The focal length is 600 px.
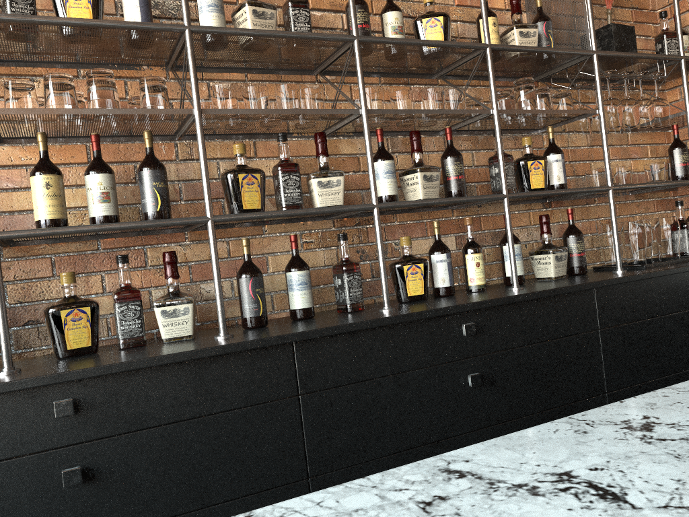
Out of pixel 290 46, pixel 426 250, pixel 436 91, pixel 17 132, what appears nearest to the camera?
pixel 17 132

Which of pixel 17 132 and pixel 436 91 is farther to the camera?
pixel 436 91

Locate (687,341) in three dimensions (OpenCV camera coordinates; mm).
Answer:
(1426, 345, 2477)

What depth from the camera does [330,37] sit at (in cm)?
197

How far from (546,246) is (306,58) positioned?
48.8 inches

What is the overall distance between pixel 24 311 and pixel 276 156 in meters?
1.01

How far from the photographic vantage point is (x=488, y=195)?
2.22 metres

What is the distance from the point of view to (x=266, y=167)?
2.24 meters

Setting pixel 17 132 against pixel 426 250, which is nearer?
pixel 17 132

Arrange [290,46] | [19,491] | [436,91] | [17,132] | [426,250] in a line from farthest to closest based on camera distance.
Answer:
[426,250], [436,91], [290,46], [17,132], [19,491]

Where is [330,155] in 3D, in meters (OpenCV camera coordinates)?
(-0.05, -0.41, 2.36)

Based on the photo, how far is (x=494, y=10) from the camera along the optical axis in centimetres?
277

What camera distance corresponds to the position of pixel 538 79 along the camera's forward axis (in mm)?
2790

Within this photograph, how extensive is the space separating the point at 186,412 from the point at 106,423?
20cm

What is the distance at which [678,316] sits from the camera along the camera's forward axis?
2.46m

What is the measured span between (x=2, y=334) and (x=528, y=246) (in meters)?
2.14

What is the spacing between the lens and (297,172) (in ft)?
6.67

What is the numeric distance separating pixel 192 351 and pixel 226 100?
799 millimetres

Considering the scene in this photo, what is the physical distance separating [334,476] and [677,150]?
2.32 metres

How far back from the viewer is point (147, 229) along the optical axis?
1985mm

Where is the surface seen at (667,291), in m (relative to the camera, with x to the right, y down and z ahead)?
(1.32, 0.13, 2.44)

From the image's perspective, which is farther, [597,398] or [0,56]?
[597,398]

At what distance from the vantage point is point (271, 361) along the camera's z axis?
1.71 m
